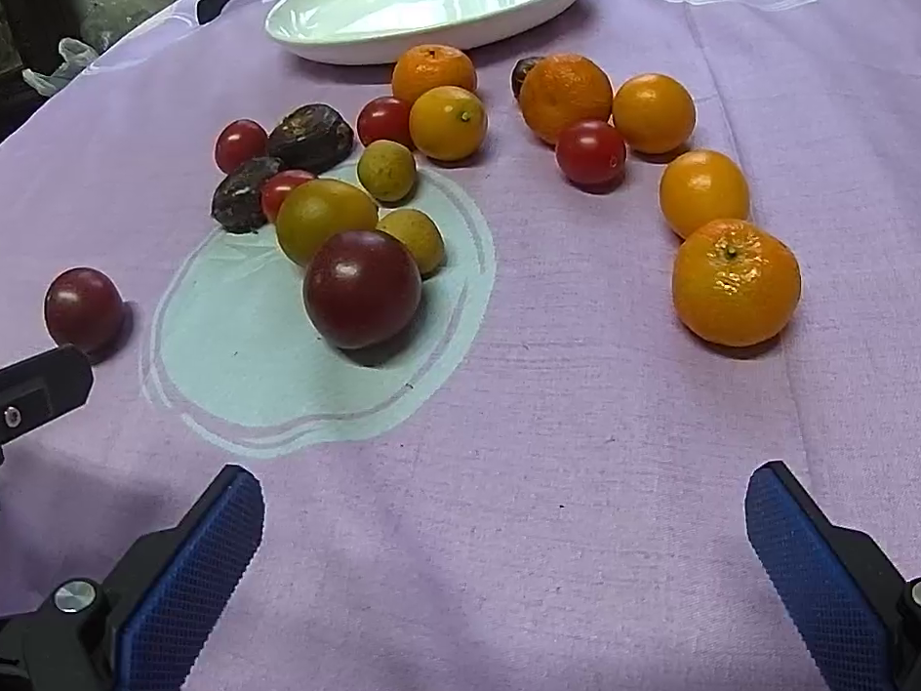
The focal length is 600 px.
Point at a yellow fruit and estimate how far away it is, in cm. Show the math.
Location: (326, 205)
Edges: (277, 237), (364, 192)
Apparent size = √((364 − 277)² + (237 − 192)²) = 98 px
True size ≈ 4.0 cm
Distance = focal length × true size / apparent size = 600 × 4.0 / 98 = 24.5 cm
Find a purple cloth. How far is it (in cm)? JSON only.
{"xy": [504, 654], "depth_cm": 13.3}
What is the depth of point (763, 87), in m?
0.29
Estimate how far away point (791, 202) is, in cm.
23.0
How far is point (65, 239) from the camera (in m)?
0.30
